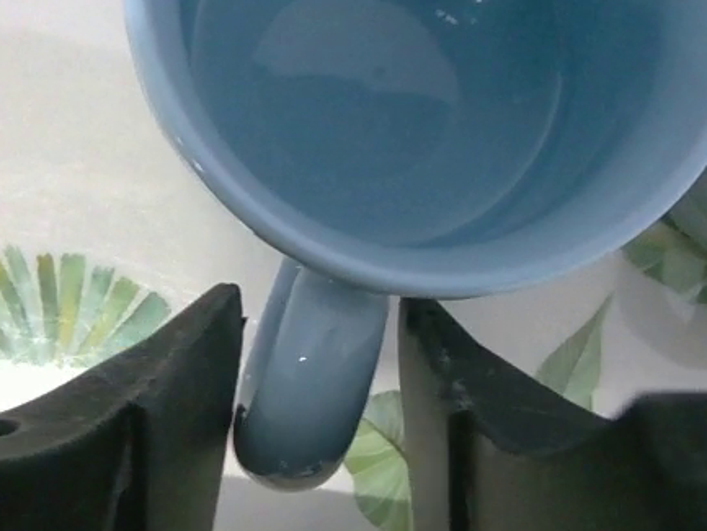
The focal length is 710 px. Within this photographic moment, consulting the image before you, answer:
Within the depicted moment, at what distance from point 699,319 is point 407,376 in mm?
113

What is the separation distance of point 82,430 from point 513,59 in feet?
0.353

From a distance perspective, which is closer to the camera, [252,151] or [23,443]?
[23,443]

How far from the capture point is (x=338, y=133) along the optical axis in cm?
14.5

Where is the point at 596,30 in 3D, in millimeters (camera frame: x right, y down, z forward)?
(44, -42, 125)

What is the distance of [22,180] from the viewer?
0.174 m

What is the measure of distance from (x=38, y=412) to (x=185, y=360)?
2.3 cm

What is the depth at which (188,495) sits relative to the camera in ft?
0.331

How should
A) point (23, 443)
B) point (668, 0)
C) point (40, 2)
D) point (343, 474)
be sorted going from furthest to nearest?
point (343, 474)
point (40, 2)
point (668, 0)
point (23, 443)

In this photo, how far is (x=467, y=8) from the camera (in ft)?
0.465

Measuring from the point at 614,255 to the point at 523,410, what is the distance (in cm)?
12.3

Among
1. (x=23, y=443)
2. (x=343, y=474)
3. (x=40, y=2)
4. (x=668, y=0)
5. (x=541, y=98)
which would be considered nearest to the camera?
(x=23, y=443)

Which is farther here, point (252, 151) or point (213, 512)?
point (252, 151)

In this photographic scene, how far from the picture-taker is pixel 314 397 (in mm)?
115

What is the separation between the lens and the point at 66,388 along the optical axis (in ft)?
0.302

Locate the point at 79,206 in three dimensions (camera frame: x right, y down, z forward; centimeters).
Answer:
(-6.9, -1.5, 17.6)

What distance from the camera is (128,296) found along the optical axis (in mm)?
181

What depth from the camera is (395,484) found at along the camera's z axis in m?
0.196

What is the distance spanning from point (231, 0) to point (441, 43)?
44 mm

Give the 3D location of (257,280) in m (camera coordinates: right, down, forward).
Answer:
(-0.025, 0.004, 0.183)

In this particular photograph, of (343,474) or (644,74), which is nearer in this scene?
(644,74)

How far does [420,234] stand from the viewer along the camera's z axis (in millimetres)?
137

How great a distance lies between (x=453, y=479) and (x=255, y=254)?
11.9 centimetres
